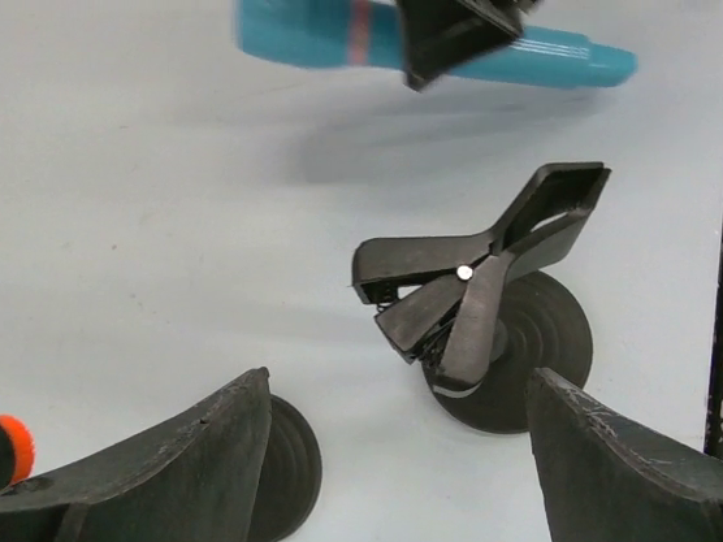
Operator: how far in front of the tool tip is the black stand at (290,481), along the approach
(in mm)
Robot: 79
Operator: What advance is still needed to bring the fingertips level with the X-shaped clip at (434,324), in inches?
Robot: 0.6
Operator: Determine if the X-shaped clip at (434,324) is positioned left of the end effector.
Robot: nope
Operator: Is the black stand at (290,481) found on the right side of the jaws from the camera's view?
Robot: nope
